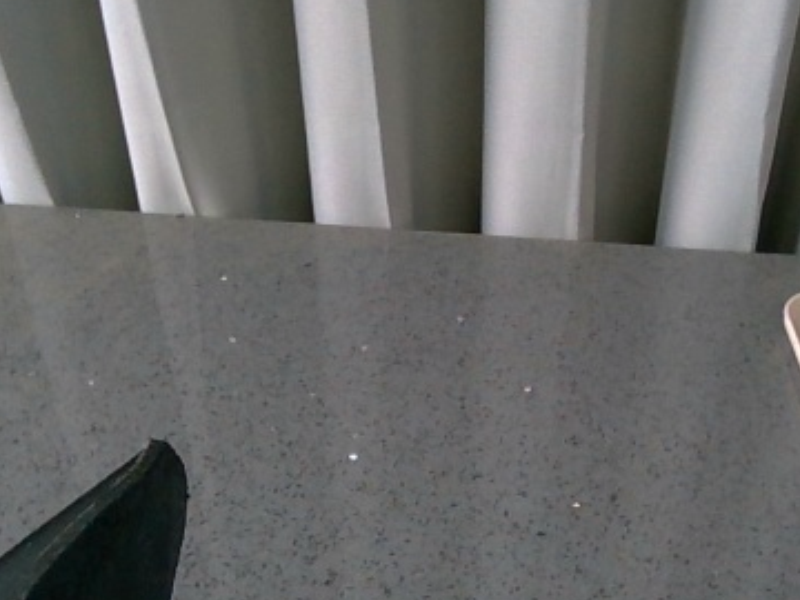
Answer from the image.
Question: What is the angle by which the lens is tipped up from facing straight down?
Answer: 58°

